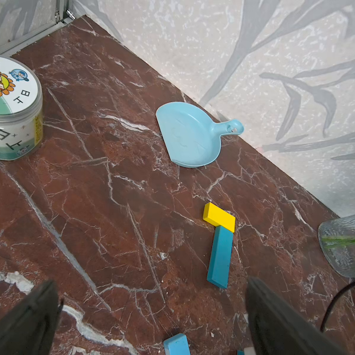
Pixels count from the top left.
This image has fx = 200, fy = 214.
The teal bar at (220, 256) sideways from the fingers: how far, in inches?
For the teal bar at (220, 256): 4.6in to the right.
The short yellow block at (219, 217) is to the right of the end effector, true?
yes
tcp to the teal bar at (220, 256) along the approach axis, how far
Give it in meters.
0.174m along the approach axis.
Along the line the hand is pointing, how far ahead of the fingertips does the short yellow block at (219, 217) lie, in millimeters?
About 229mm.
